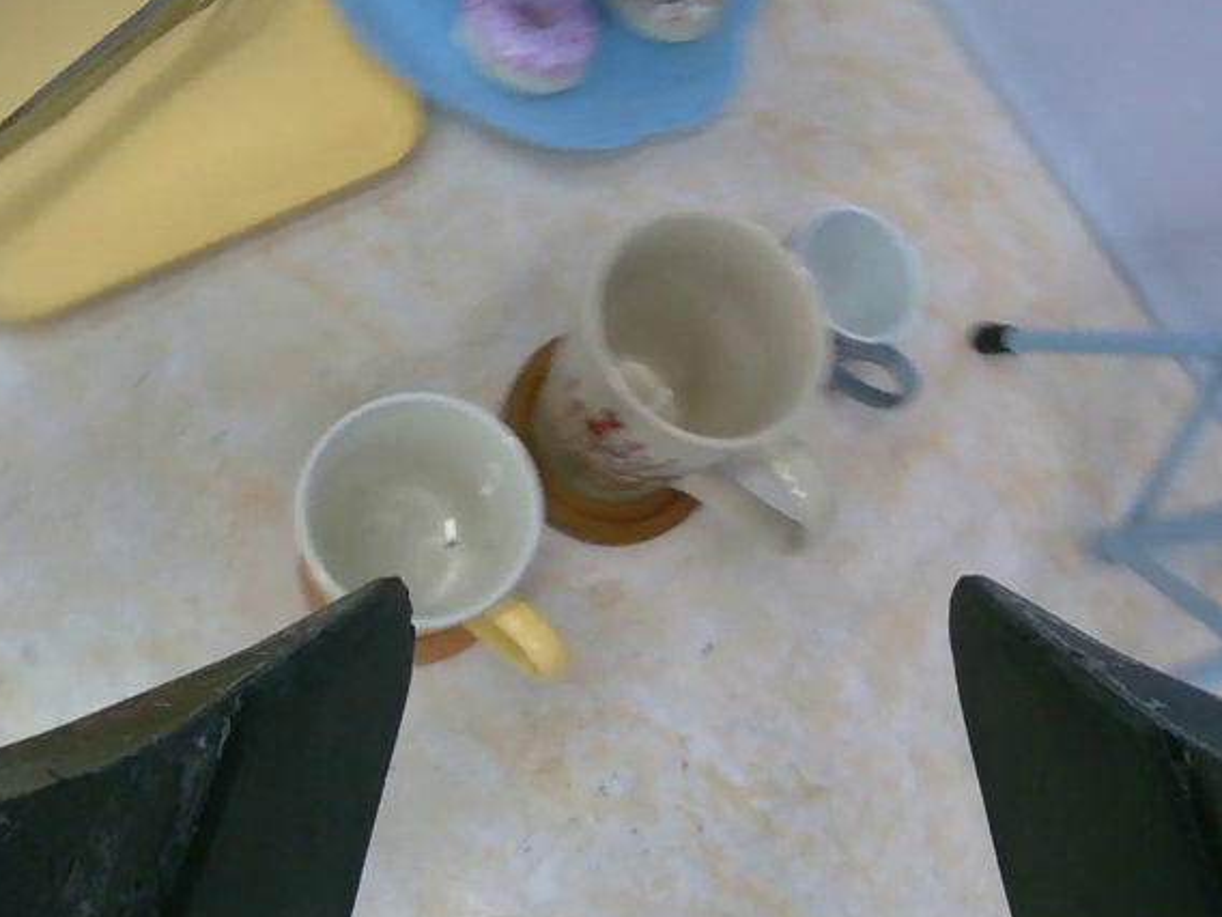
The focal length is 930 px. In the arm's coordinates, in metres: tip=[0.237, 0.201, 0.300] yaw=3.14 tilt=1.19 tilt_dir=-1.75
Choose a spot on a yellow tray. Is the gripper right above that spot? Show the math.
Yellow tray: pixel (252, 117)
Going straight down, the gripper lands at: (426, 684)
Error right in the picture ≈ -0.103 m
Error up in the picture ≈ 0.261 m
Picture right, in the arm's axes = (cos(yaw), sin(yaw)) = (cos(3.14), sin(3.14)) = (-1.000, 0.002)
Picture up, in the arm's axes = (-sin(yaw), cos(yaw)) = (-0.002, -1.000)
Move = error right × picture right + error up × picture up = -0.103 × (-1.000, 0.002) + 0.261 × (-0.002, -1.000) = (0.102, -0.261) m
New position = tip + move = (0.237, 0.201) + (0.102, -0.261) = (0.339, -0.060) m
Length of the move = √(0.102² + (-0.261)²) = 0.280 m
Lined up (within 0.02 m)? 0.280 ≥ 0.02, so no
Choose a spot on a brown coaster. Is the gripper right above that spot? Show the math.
Brown coaster: pixel (607, 522)
Going straight down, the gripper lands at: (426, 684)
Error right in the picture ≈ 0.077 m
Error up in the picture ≈ 0.077 m
Picture right, in the arm's axes = (cos(yaw), sin(yaw)) = (cos(3.14), sin(3.14)) = (-1.000, 0.002)
Picture up, in the arm's axes = (-sin(yaw), cos(yaw)) = (-0.002, -1.000)
Move = error right × picture right + error up × picture up = 0.077 × (-1.000, 0.002) + 0.077 × (-0.002, -1.000) = (-0.077, -0.077) m
New position = tip + move = (0.237, 0.201) + (-0.077, -0.077) = (0.160, 0.124) m
Length of the move = √((-0.077)² + (-0.077)²) = 0.109 m
Lined up (within 0.02 m)? 0.109 ≥ 0.02, so no
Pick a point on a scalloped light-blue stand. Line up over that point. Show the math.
Scalloped light-blue stand: pixel (657, 89)
Going straight down, the gripper lands at: (426, 684)
Error right in the picture ≈ 0.095 m
Error up in the picture ≈ 0.324 m
Picture right, in the arm's axes = (cos(yaw), sin(yaw)) = (cos(3.14), sin(3.14)) = (-1.000, 0.002)
Picture up, in the arm's axes = (-sin(yaw), cos(yaw)) = (-0.002, -1.000)
Move = error right × picture right + error up × picture up = 0.095 × (-1.000, 0.002) + 0.324 × (-0.002, -1.000) = (-0.096, -0.324) m
New position = tip + move = (0.237, 0.201) + (-0.096, -0.324) = (0.141, -0.123) m
Length of the move = √((-0.096)² + (-0.324)²) = 0.338 m
Lined up to begin with (within 0.02 m)? 0.338 ≥ 0.02, so no
